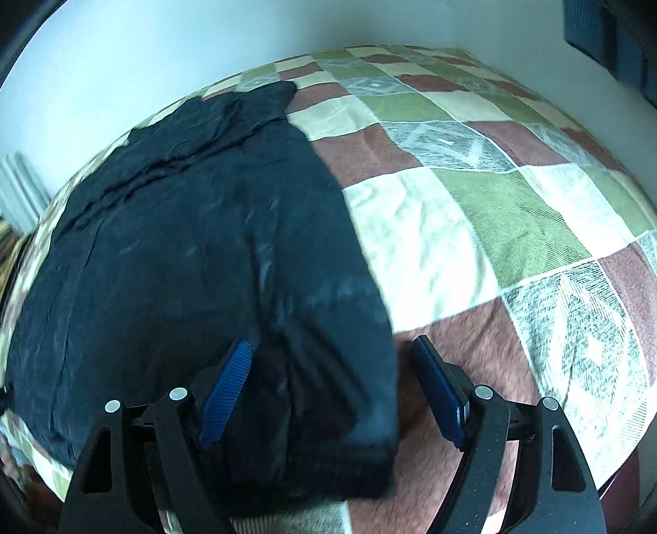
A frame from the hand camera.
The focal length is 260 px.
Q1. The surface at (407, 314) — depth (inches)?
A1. 4.7 in from the camera.

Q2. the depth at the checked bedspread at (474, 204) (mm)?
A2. Roughly 144 mm.

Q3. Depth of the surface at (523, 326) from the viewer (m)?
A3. Around 0.102 m.

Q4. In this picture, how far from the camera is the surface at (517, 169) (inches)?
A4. Maybe 6.5 in.

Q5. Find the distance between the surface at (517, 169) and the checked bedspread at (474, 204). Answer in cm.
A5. That's roughly 8.4 cm.

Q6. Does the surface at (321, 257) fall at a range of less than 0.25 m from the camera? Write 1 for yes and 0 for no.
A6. 1

